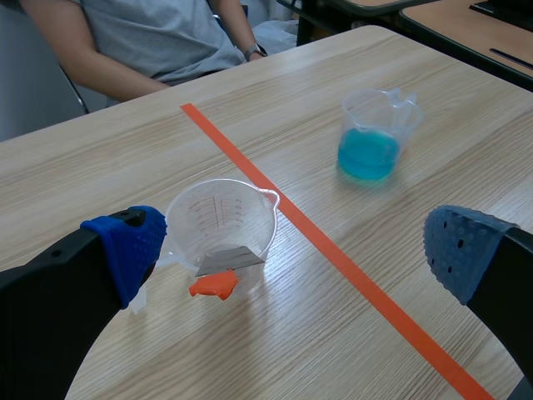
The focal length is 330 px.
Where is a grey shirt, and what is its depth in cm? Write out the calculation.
Pixel: (172, 41)
Opposite edges: (95, 42), (231, 42)
Size in the image = 231 - 95 = 136 px
True size ≈ 33.6 cm
Depth = focal length * true size / size in the image = 330 * 33.6 / 136 = 81.5 cm
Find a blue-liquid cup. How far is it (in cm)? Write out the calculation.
Pixel: (381, 118)
Opposite edges: (377, 179), (384, 91)
Size in the image = sqrt((384 - 377)^2 + (179 - 91)^2) = 88 px
True size ≈ 11.3 cm
Depth = focal length * true size / size in the image = 330 * 11.3 / 88 = 42.4 cm
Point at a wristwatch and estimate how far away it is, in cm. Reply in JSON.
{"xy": [256, 47], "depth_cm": 95.0}
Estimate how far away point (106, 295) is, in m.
0.09
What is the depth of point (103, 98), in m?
0.84
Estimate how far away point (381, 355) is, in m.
0.29
